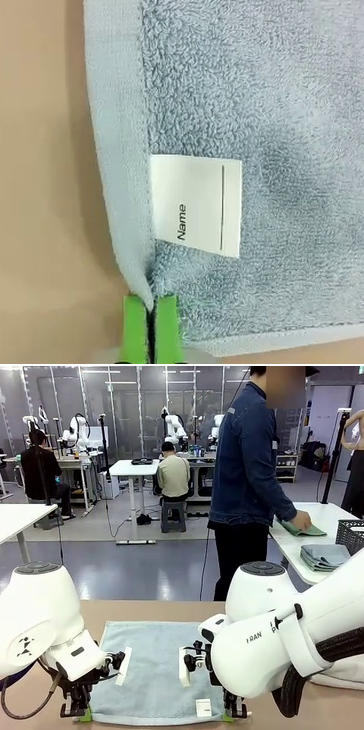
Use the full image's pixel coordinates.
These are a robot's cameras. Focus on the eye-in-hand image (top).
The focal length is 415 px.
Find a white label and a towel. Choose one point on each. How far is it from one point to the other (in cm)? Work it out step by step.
White label: at (197, 205), depth ≈ 14.2 cm
Towel: at (332, 96), depth ≈ 13.6 cm
Difference in the image plane ≈ 6.3 cm
Depth difference = 14.2 - 13.6 = 0.6 cm
Distance = √(difference in the image plane² + depth difference²) = √(6.3² + 0.6²) = 6.3 cm
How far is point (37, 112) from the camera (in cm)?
13.5
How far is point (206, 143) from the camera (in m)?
0.139
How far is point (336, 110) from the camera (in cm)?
13.8
